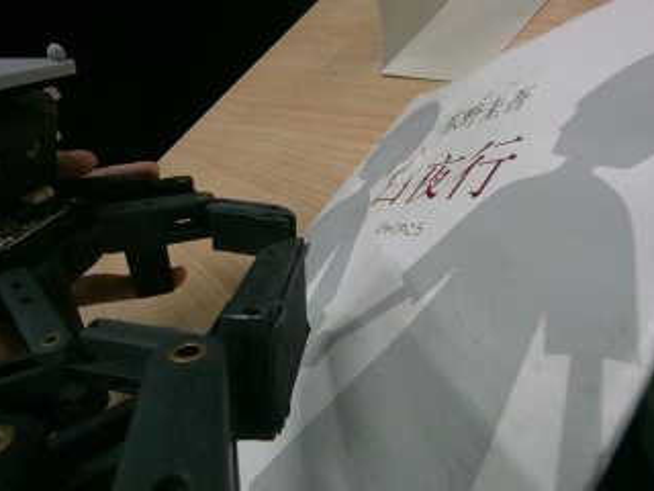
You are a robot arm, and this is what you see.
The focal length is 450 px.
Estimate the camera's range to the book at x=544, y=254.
79 mm
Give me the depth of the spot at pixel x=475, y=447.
65 mm
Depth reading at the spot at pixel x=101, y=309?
331 mm
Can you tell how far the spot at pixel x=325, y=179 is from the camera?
279 mm
